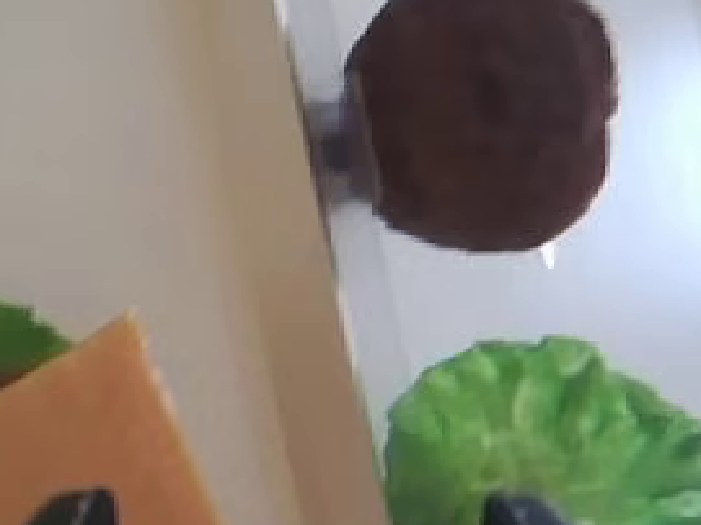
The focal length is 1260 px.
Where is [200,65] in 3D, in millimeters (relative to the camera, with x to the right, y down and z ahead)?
(-44, -57, 367)

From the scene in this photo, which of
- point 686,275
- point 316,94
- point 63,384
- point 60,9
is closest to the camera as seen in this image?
point 63,384

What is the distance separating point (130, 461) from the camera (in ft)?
0.824

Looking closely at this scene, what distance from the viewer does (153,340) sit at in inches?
13.22

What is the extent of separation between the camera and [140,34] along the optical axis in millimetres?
349

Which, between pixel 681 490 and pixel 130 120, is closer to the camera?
pixel 130 120

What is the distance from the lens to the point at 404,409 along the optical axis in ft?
1.342

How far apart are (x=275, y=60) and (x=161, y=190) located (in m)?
0.051

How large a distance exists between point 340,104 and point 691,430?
0.466 feet

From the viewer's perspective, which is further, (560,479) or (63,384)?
(560,479)

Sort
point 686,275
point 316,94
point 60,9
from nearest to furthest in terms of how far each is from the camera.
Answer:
point 60,9 < point 316,94 < point 686,275

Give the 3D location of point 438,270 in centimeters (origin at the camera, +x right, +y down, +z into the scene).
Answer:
(3.2, 0.3, 47.0)

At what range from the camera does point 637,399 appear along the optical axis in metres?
0.383

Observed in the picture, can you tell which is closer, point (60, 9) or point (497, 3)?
point (60, 9)

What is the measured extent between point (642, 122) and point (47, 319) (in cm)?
43.2

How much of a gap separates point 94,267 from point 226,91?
7.5cm

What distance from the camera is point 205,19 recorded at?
1.209 ft

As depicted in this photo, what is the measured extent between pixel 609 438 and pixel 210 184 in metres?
0.143

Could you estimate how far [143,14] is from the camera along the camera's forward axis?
13.82 inches

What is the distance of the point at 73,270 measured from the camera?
0.316 metres

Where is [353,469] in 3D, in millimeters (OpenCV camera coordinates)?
(1, 60, 368)

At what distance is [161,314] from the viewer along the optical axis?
0.340m
